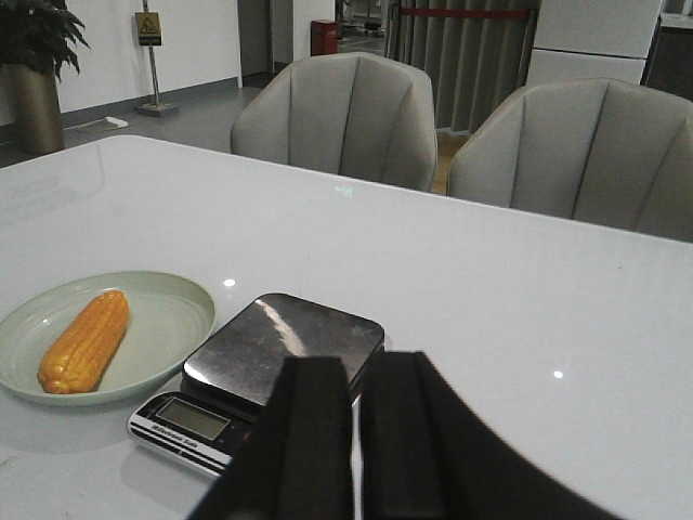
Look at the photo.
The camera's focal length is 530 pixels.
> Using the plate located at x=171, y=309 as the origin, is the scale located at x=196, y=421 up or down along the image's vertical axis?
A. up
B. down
B
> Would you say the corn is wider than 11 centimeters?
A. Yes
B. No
B
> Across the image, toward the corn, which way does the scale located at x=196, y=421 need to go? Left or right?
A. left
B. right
A
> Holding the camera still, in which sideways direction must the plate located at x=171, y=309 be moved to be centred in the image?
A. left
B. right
B
